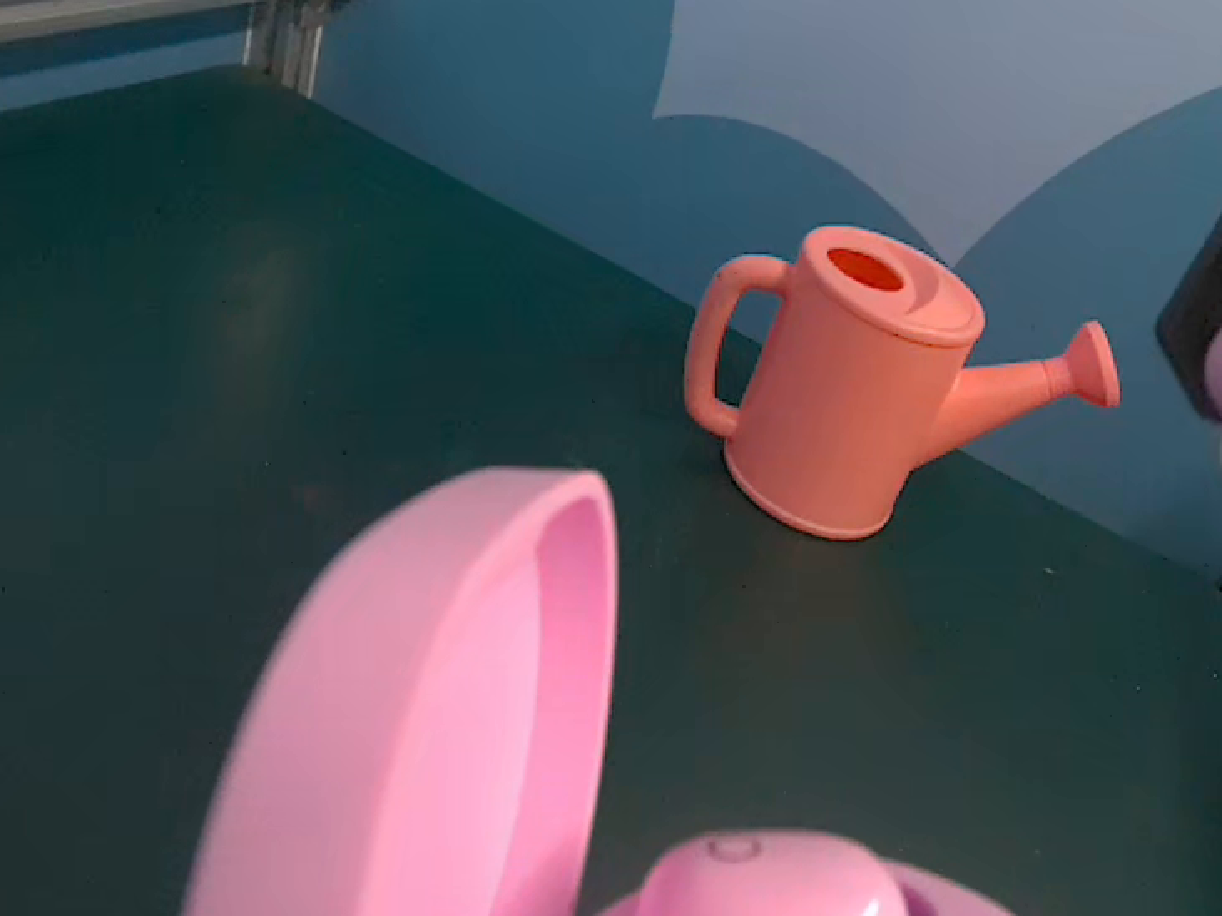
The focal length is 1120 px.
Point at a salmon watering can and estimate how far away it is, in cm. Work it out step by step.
Location: (863, 402)
Endpoints: (822, 229), (940, 454)
Span in pixels = sqrt((940 - 822)^2 + (454 - 229)^2) = 254 px
Actual span: about 11.4 cm
Distance from the camera = focal length * actual span / span in pixels = 1120 * 11.4 / 254 = 50.3 cm
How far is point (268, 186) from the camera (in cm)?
59.0
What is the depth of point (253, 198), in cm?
57.8
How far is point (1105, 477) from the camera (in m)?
0.675
